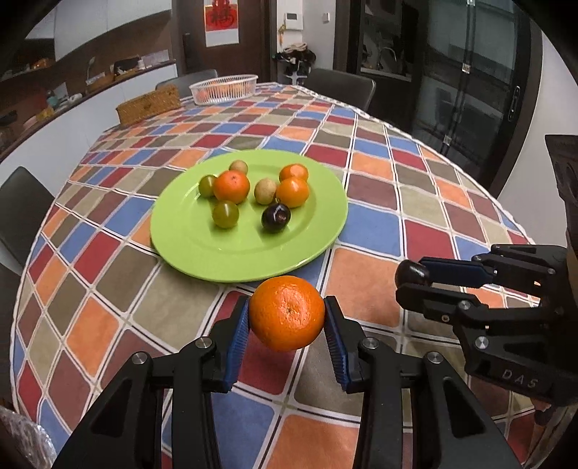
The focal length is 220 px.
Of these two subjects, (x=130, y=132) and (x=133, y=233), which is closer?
(x=133, y=233)

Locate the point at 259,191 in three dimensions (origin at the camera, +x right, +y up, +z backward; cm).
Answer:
(-3.0, 5.8, -23.5)

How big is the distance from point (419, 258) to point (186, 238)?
0.244m

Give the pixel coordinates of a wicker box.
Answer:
(148, 106)

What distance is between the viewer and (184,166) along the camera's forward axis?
0.328 metres

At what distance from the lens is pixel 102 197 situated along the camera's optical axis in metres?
0.289

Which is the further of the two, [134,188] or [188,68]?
[188,68]

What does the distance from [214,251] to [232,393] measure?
0.405 feet

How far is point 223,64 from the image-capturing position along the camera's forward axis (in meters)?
1.631

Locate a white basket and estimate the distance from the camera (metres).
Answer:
(224, 88), 0.619 metres

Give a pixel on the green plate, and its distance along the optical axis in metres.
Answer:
[202, 249], 0.199 metres

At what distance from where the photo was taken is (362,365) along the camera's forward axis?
71 millimetres

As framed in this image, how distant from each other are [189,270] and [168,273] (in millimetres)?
40

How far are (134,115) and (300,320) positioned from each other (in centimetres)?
92.2

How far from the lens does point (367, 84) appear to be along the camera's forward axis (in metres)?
0.528

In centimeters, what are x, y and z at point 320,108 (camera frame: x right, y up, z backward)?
(10.0, 40.5, -56.2)

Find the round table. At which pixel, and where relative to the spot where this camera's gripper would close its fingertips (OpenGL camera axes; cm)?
(415, 231), offset (15.4, 5.1, -10.2)

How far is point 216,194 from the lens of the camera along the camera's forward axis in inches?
9.13

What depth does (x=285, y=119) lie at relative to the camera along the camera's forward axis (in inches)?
18.59

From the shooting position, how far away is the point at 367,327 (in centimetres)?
16.2

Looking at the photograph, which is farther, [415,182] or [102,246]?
[415,182]

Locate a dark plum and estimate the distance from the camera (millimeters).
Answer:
(275,217), 206 millimeters
